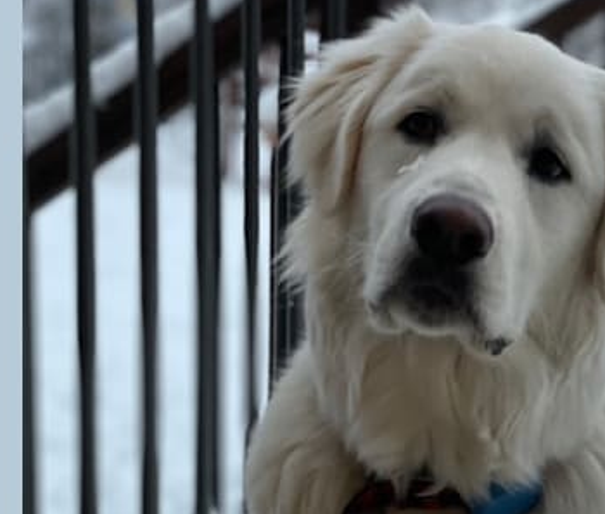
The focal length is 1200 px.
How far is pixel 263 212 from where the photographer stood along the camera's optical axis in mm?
2535

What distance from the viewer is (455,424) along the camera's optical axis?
1693 mm

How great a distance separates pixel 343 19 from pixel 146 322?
0.73 meters

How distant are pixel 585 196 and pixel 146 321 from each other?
103 centimetres

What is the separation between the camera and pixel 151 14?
2215mm

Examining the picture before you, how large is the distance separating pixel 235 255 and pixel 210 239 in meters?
3.27

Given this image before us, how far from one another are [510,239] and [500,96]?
219mm

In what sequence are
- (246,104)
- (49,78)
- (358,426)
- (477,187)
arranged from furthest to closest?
(49,78)
(246,104)
(358,426)
(477,187)

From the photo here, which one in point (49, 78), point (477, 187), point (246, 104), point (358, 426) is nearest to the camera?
point (477, 187)

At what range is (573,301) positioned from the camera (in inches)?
66.1

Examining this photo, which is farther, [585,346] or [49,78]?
[49,78]

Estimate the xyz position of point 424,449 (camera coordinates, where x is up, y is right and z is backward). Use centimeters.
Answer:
(-27, 17, -171)

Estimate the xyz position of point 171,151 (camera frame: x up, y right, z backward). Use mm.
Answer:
(653, -800, -7497)

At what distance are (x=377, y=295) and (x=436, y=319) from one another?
0.26ft

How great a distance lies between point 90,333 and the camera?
7.46ft

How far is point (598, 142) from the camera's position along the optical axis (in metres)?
1.65

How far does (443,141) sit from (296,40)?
0.83m

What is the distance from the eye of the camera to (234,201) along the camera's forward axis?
6.74 meters

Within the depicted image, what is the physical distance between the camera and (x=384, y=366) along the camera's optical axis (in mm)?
1694

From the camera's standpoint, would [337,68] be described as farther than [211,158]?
No

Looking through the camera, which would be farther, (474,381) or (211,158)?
(211,158)

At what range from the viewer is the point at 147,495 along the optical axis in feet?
8.20

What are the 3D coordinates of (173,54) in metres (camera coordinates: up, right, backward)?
(0.42, -0.27, -2.49)
